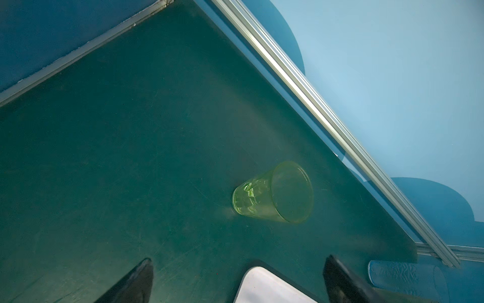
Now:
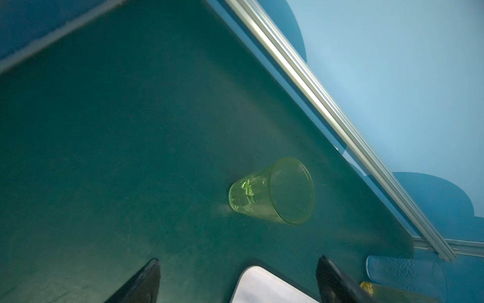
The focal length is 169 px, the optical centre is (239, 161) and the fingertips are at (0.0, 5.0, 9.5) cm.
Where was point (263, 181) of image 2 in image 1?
[264, 182]
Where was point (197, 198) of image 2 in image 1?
[203, 201]
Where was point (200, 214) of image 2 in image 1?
[206, 215]
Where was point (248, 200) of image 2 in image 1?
[251, 201]
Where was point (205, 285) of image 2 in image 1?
[210, 284]
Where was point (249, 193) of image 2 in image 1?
[251, 195]
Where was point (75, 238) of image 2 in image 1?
[92, 236]
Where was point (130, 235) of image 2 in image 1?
[141, 234]
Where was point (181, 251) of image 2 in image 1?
[187, 251]
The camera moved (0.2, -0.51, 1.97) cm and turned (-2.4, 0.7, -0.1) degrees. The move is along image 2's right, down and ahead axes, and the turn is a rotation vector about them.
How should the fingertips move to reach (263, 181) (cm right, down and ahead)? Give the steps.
In image 1: (264, 182)
Lens distortion: small
Without the rotation = (264, 182) rotated by (2.4, -0.7, 0.1) degrees = (262, 175)
Shift in y = 175 − 181 = -6 px, too small to triangulate
Depth ≈ 20.8 cm
Right of the camera ≈ 3.0 cm
Down from the camera ≈ 2.3 cm
Offset = (right, down, depth) − fingertips = (3.0, 2.3, 20.8) − (0.0, 5.0, 9.5) = (3.0, -2.7, 11.3) cm
Between the fingers? no
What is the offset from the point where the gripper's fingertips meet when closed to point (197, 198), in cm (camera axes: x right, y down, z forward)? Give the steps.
In image 1: (203, 201)
Lens distortion: small
Without the rotation = (203, 201) rotated by (2.4, -0.7, 0.1) degrees = (201, 194)
Shift in x = 201 − 197 = 4 px, too small to triangulate
Depth ≈ 29.3 cm
Right of the camera ≈ -7.1 cm
Down from the camera ≈ 5.9 cm
Offset = (right, down, depth) − fingertips = (-7.1, 5.9, 29.3) − (0.0, 5.0, 9.5) = (-7.1, 0.9, 19.8) cm
Between the fingers? no
